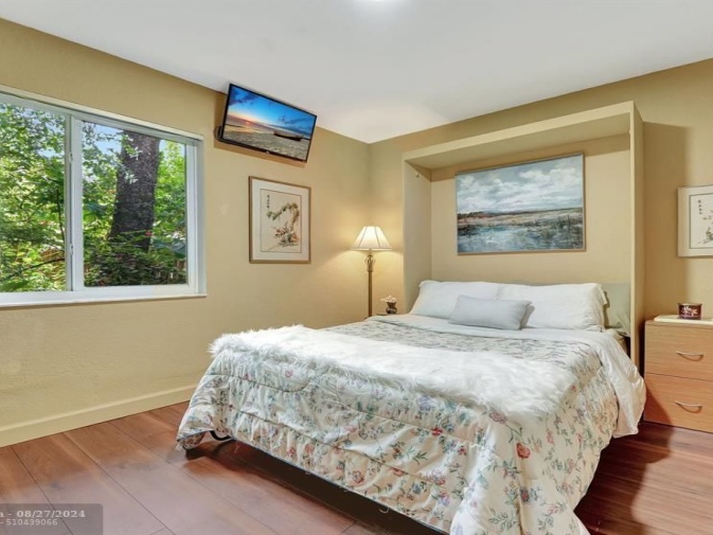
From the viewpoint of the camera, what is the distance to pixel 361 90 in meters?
3.14

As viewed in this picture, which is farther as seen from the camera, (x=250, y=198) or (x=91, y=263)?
(x=250, y=198)

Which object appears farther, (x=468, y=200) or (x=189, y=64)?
(x=468, y=200)

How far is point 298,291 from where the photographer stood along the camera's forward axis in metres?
3.76

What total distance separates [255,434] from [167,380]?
1301mm

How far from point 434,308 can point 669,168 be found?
186 centimetres

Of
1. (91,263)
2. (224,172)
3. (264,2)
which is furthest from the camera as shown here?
(224,172)

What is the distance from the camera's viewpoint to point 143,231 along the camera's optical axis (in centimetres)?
298

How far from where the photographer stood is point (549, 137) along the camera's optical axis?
301cm

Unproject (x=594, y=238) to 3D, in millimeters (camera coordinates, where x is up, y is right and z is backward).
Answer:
(213, 1779, -3062)

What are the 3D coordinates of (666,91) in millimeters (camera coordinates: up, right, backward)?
(1185, 2095, -2756)

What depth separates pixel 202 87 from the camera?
315cm

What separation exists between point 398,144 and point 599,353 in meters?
2.82

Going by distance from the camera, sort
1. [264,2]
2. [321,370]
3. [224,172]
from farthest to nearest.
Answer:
[224,172] → [264,2] → [321,370]

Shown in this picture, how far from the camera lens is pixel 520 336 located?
2.37 m

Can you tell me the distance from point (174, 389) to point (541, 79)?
11.2ft

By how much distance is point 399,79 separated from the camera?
9.72ft

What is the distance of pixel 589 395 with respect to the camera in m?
1.77

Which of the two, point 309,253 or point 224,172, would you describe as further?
point 309,253

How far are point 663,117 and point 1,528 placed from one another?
4.11 m

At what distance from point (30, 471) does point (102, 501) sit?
1.87ft

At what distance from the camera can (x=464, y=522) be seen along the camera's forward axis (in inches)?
47.3

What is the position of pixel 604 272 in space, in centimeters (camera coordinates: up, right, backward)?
(-4, 183, -303)
